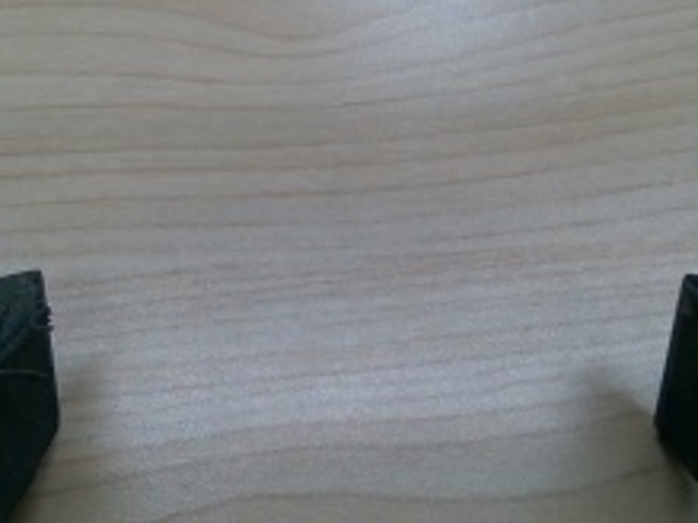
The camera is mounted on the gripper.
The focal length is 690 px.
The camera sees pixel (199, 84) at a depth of 127 mm.
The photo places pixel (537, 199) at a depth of 119 mm.
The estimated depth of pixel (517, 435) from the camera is 100 mm.
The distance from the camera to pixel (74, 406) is 97 mm.
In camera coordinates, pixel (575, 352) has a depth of 107 mm.
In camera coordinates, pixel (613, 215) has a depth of 119 mm.
